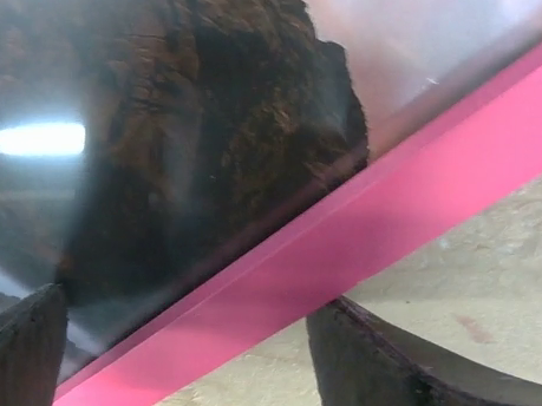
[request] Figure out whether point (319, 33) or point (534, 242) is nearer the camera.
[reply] That would be point (319, 33).
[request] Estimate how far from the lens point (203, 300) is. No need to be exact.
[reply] 14cm or so.
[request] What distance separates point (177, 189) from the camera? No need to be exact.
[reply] 13cm.
